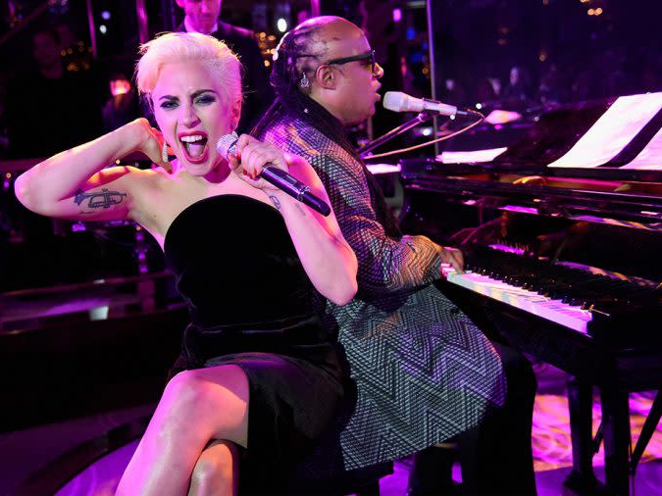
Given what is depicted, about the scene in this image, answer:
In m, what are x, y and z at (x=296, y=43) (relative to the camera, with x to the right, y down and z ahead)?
(-0.11, -0.64, 2.44)

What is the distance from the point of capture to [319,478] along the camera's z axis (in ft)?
6.71

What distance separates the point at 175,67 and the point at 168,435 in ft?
3.08

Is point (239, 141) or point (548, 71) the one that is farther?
point (548, 71)

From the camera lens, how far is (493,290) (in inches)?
94.3

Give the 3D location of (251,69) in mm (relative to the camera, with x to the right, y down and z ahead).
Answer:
(-463, -1042, 4528)

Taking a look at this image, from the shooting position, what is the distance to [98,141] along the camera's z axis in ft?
6.83

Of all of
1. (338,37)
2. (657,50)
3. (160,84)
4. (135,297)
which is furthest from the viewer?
(657,50)

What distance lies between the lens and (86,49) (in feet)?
24.2

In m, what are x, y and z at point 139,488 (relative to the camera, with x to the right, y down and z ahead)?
(-0.40, 0.50, 1.61)

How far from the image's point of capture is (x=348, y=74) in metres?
2.43

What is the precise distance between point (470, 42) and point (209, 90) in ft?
15.6

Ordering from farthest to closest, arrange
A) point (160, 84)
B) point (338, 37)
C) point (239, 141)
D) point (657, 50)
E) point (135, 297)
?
1. point (657, 50)
2. point (135, 297)
3. point (338, 37)
4. point (160, 84)
5. point (239, 141)

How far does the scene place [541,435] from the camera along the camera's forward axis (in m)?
3.45

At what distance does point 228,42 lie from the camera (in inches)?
177

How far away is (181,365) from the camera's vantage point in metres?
2.09

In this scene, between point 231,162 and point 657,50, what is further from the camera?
point 657,50

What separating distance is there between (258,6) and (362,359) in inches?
252

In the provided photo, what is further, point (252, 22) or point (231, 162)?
point (252, 22)

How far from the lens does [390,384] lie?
210 cm

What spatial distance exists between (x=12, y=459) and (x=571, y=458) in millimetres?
2633

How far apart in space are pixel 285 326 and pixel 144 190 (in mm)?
542

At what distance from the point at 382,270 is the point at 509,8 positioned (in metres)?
5.18
